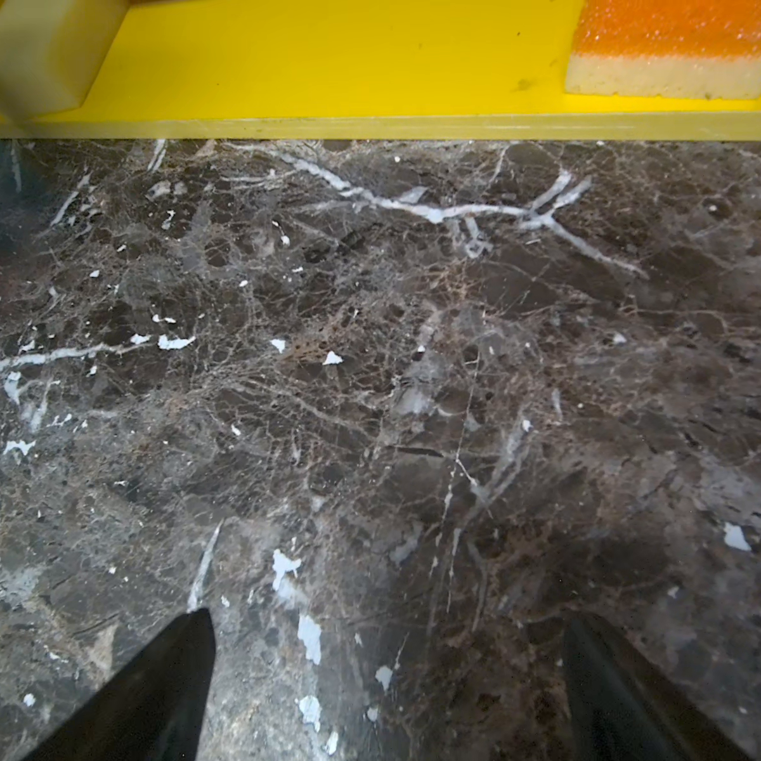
[INFO] Cam-frame fingertip up/down to face the orange-yellow sponge at (x=675, y=49): up
[INFO] lens-to-orange-yellow sponge at (x=675, y=49) distance: 15.3 cm
[INFO] lateral move to align with the yellow sponge at (x=40, y=54): 20.6 cm left
[INFO] the yellow sponge at (x=40, y=54) offset from fingertips along pointing direction: 26.0 cm
